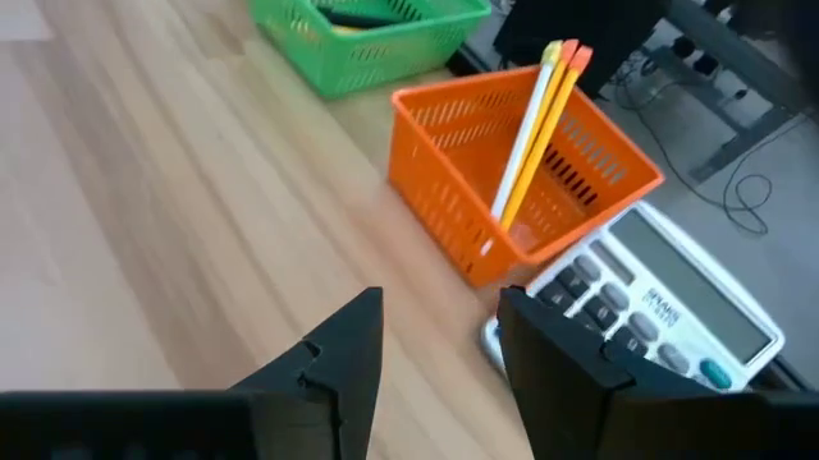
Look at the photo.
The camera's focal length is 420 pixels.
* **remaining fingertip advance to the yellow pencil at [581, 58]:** 21.1 cm
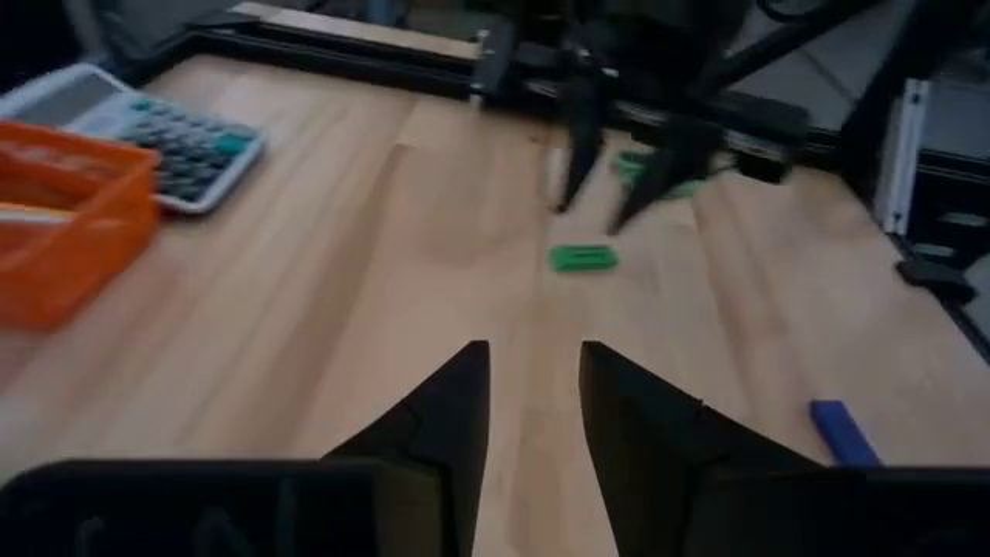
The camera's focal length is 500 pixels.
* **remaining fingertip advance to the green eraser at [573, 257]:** 26.2 cm
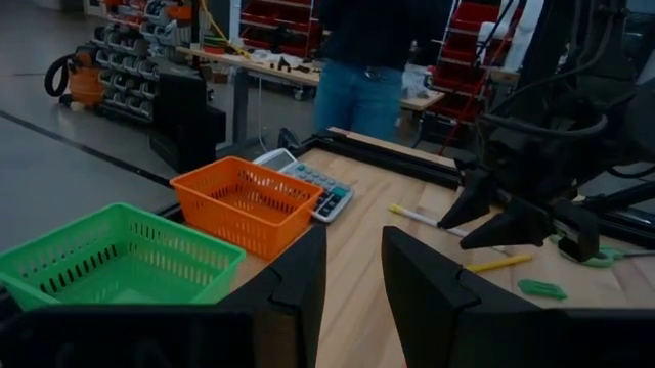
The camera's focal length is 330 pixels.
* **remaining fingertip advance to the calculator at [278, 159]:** 41.6 cm
